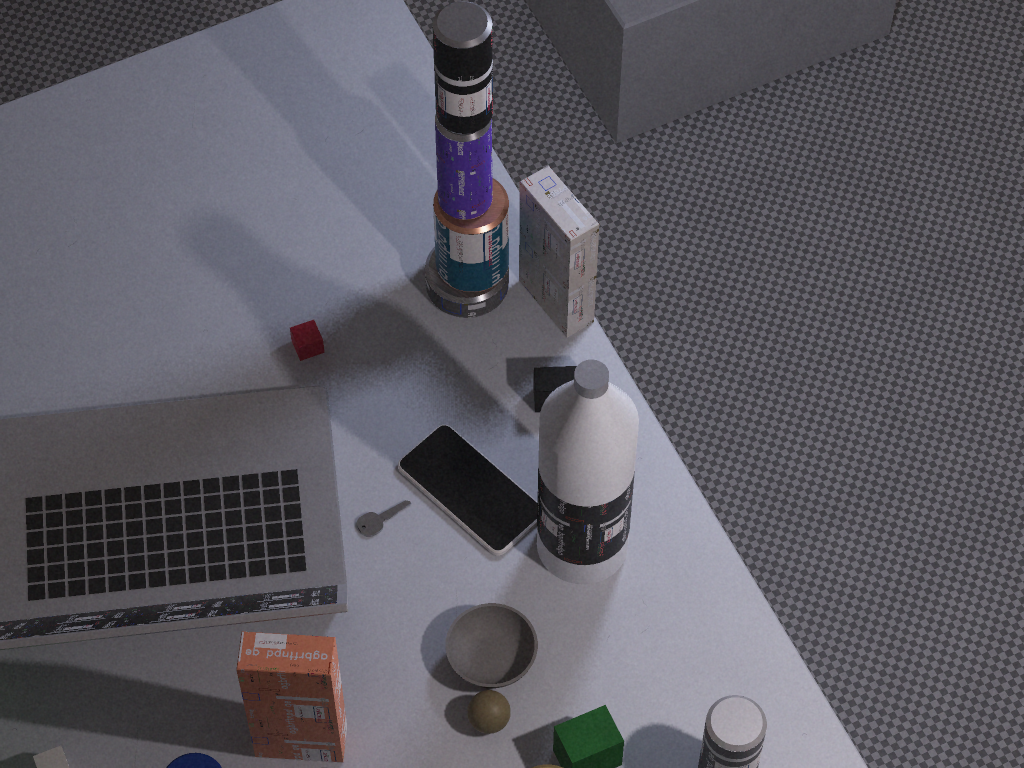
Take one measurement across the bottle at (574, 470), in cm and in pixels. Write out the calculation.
Real span ≈ 8.6 cm
Edges: (538, 470), (634, 472)
Span in the image = √((634 - 538)² + (472 - 470)²) = 96 px
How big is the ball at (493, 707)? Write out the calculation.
Real span ≈ 3.9 cm
Edges: (474, 727), (504, 696)
Span in the image = √((504 - 474)² + (727 - 696)²) = 43 px
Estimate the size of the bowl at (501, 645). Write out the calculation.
Real span ≈ 8.6 cm
Edges: (445, 645), (537, 645)
Span in the image = 537 - 445 = 92 px
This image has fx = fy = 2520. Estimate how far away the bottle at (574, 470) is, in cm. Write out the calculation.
Depth = focal length · real span / span in the image = 2520 · 8.6 / 96 = 225.8 cm
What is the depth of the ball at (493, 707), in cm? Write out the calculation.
Depth = focal length · real span / span in the image = 2520 · 3.9 / 43 = 228.6 cm
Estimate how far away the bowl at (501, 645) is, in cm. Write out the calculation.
Depth = focal length · real span / span in the image = 2520 · 8.6 / 92 = 235.6 cm
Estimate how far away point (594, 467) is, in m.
2.209
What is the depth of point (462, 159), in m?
2.356
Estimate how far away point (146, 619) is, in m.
2.219
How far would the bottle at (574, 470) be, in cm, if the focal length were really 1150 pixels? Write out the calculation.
Depth = focal length · real span / span in the image = 1150 · 8.6 / 96 = 103.0 cm
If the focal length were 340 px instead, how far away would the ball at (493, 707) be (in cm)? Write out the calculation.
Depth = focal length · real span / span in the image = 340 · 3.9 / 43 = 30.8 cm
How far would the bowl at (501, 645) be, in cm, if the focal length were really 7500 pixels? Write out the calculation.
Depth = focal length · real span / span in the image = 7500 · 8.6 / 92 = 701.1 cm
